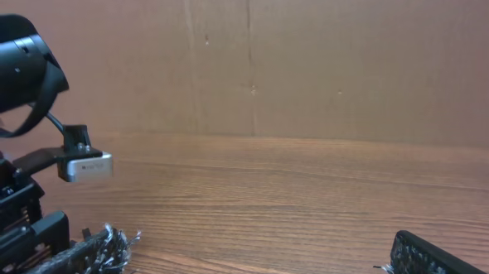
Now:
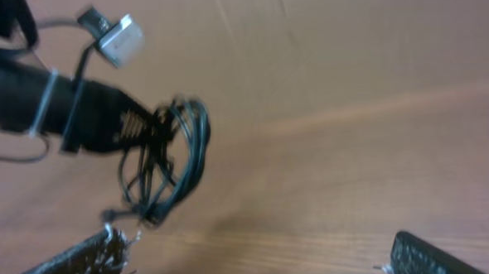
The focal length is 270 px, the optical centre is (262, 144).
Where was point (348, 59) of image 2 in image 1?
[296, 98]
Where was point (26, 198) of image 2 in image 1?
out of view
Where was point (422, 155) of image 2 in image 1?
[345, 201]
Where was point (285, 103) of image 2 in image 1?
[227, 126]
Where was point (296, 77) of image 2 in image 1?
[244, 103]
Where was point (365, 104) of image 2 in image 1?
[303, 145]
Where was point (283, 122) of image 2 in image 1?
[221, 143]
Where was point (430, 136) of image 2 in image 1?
[355, 185]
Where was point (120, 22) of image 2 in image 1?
moved
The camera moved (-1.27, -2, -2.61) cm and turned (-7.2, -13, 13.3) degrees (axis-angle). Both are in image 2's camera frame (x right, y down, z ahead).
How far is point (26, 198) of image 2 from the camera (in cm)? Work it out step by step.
Match in image 1: out of view, so can't triangulate
Depth ≈ 83.4 cm
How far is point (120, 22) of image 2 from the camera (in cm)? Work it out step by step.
Match in image 1: it moved, so can't triangulate
Depth ≈ 26.0 cm
